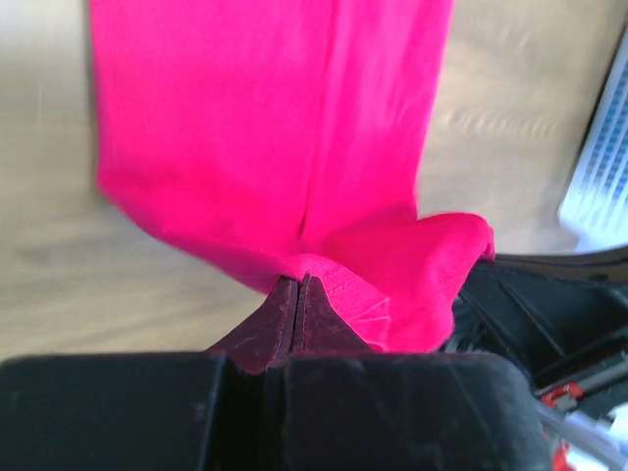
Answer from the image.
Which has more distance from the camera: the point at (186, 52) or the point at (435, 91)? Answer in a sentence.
The point at (435, 91) is farther.
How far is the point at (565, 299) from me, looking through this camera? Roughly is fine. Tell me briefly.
Estimated at 20 centimeters.
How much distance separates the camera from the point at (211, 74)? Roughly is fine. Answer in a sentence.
Its depth is about 18 centimeters.
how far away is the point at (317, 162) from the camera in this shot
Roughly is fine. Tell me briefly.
About 24 centimeters.
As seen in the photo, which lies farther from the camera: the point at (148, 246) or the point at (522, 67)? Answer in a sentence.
It's the point at (522, 67).
